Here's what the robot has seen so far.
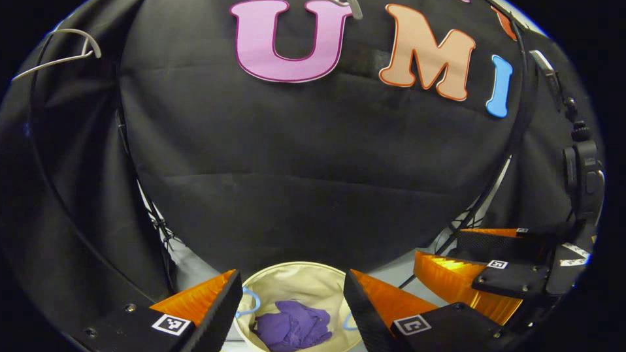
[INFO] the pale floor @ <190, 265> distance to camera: 866 millimeters
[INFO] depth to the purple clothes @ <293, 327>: 567 millimeters
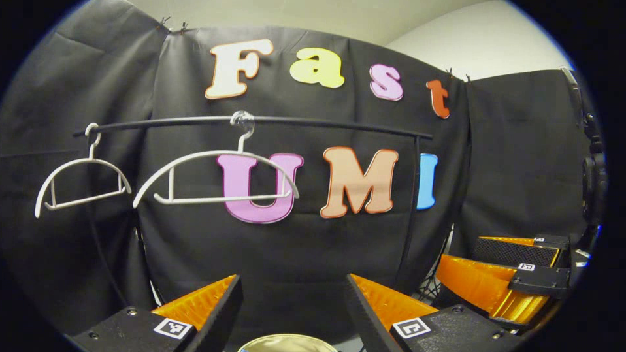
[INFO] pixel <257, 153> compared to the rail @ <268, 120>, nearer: the rail @ <268, 120>
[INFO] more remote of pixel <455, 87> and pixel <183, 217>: pixel <455, 87>
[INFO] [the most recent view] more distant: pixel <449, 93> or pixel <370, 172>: pixel <449, 93>
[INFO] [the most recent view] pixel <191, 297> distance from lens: 87 millimeters
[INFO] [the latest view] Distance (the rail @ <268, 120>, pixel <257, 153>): 360 millimeters
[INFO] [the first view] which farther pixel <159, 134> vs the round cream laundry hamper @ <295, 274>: the round cream laundry hamper @ <295, 274>
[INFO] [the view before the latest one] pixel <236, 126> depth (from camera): 470 millimeters
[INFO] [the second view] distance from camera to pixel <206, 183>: 683 millimeters
